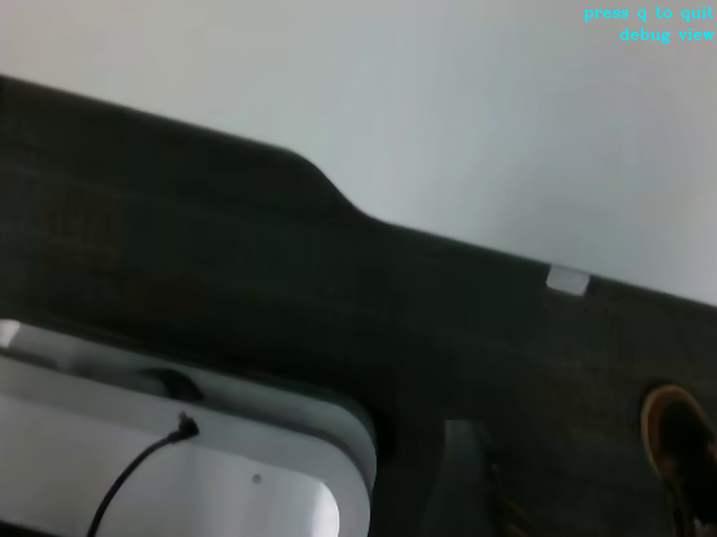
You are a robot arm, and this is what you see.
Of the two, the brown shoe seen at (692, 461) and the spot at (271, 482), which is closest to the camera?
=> spot at (271, 482)
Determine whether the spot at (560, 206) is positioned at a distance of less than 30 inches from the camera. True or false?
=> True.
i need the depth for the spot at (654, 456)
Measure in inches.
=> 46.3
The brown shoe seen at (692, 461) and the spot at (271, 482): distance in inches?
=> 27.9
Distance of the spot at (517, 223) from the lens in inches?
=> 16.7
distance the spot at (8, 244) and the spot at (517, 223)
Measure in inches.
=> 41.4
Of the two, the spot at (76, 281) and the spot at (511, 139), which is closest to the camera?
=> spot at (511, 139)
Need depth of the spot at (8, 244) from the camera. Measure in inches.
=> 49.6
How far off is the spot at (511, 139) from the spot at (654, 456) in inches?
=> 35.5
